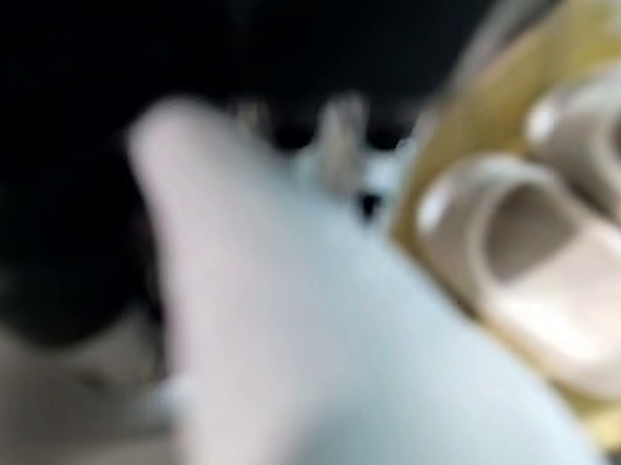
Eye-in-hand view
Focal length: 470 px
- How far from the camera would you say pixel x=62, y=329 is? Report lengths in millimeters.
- 89 millimeters
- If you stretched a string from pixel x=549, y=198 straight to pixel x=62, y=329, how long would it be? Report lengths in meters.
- 0.258 meters
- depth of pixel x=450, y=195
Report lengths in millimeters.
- 310 millimeters
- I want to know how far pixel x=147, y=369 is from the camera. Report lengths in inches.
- 4.7 inches
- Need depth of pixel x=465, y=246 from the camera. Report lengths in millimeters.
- 274 millimeters
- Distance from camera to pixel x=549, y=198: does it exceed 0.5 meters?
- no
